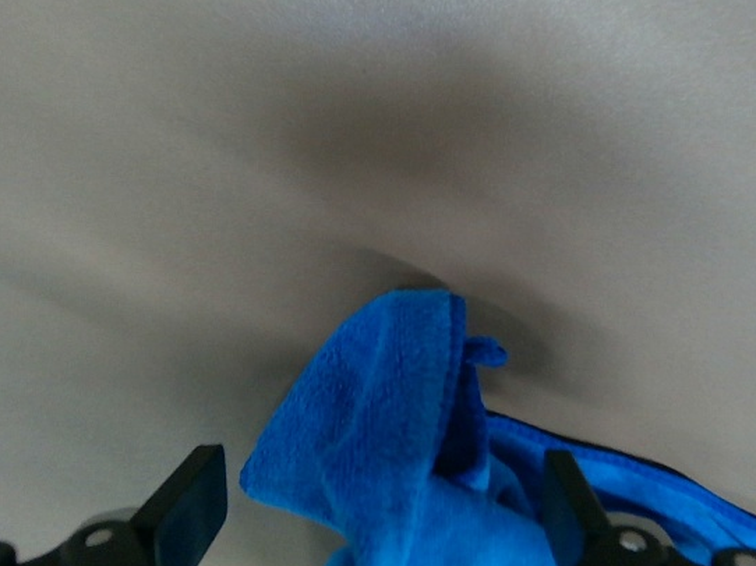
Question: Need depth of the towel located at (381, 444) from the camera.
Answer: 154 millimeters

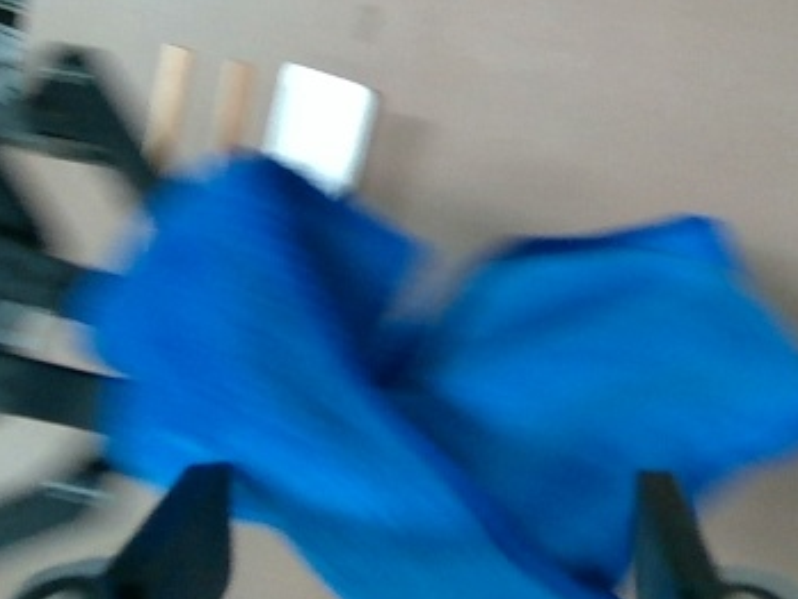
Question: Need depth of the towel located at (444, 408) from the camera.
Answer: 199 millimeters

